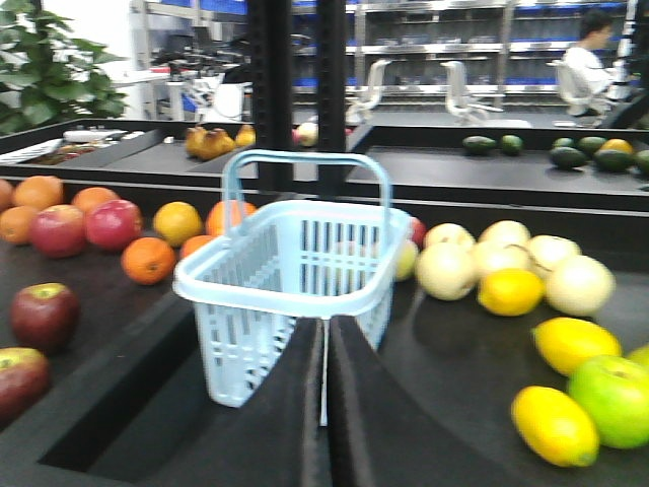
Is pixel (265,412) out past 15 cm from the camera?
no

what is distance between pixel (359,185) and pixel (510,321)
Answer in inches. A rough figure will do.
19 in

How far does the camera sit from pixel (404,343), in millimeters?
629 mm

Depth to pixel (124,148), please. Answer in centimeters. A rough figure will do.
169 cm

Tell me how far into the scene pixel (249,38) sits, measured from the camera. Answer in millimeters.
953 mm

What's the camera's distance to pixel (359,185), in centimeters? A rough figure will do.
106 cm

